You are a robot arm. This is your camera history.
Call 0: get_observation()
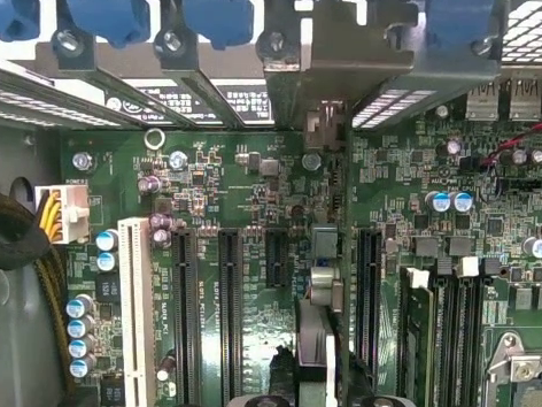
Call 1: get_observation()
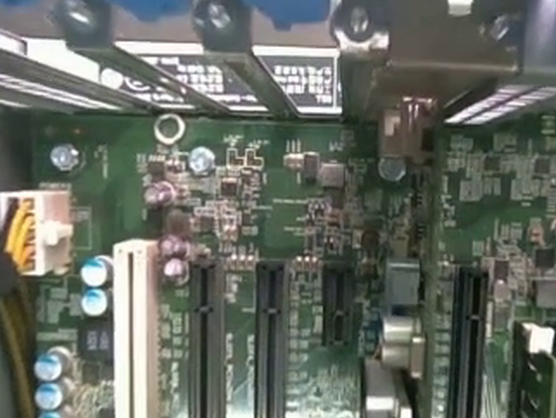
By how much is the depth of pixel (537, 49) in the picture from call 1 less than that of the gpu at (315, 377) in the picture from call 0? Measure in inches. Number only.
1.3

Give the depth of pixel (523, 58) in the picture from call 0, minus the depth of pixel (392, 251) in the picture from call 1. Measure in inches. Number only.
-2.3

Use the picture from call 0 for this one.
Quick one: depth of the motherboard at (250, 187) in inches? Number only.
7.9

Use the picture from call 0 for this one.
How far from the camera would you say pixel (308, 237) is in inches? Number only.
7.9

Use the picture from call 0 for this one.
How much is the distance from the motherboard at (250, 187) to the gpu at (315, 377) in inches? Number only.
3.7

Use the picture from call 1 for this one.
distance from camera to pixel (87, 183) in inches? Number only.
8.6

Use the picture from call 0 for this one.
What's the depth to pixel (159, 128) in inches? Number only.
7.9

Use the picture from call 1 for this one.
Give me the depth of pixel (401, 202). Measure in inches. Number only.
8.2

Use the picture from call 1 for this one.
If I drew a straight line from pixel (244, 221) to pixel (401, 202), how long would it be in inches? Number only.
1.9

